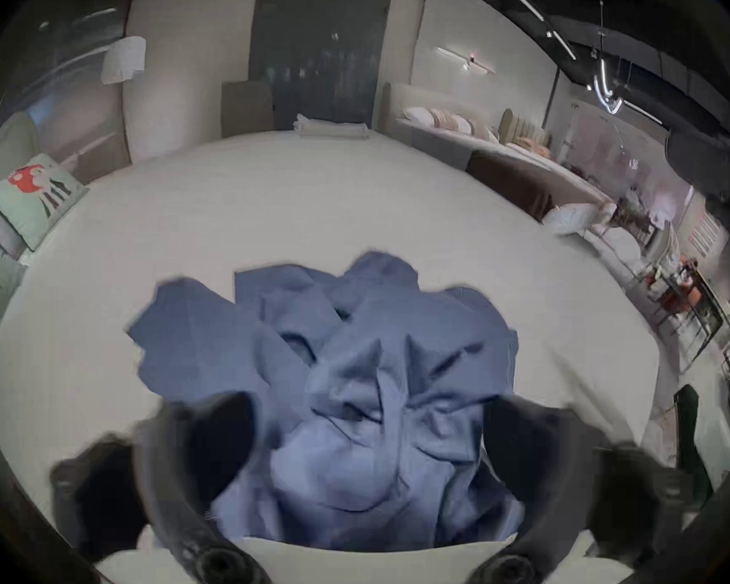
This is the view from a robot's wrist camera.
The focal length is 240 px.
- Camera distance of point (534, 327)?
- 0.24 m.
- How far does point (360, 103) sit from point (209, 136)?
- 1.71 m.
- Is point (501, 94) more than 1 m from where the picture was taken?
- Yes.
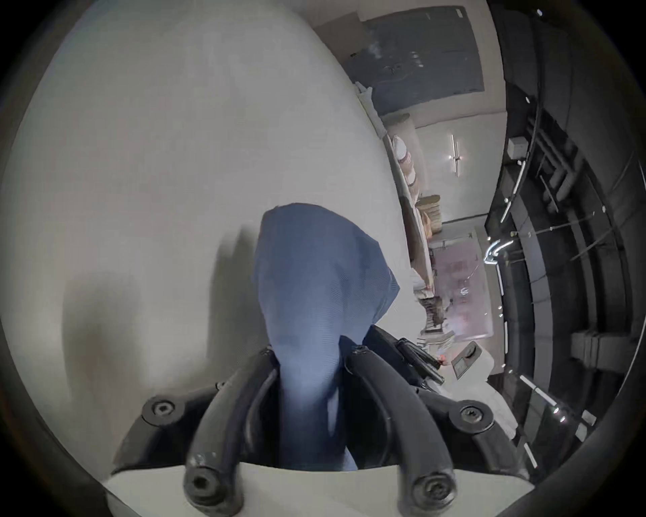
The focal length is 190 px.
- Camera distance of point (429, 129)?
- 2.36 m.
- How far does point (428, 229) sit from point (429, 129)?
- 2.95 m.
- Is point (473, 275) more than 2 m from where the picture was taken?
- Yes.
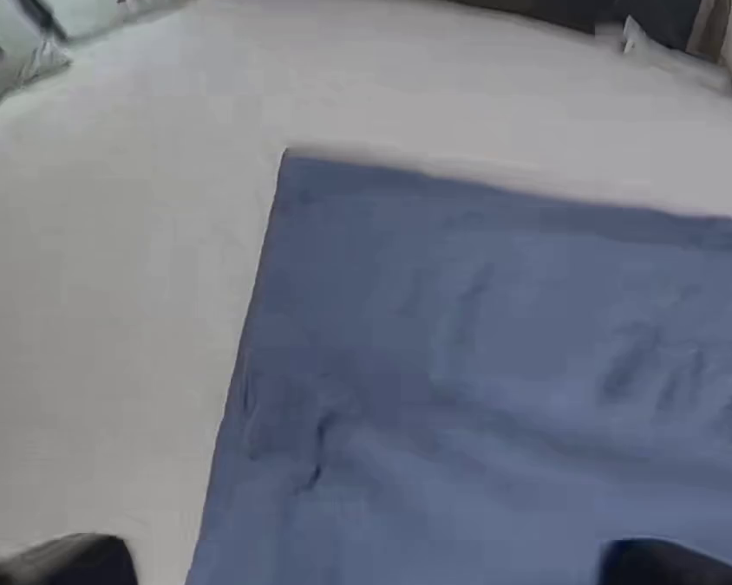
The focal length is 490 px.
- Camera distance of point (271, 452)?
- 0.19 m.
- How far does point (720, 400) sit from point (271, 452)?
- 0.24 m.
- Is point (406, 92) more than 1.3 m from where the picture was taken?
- No.
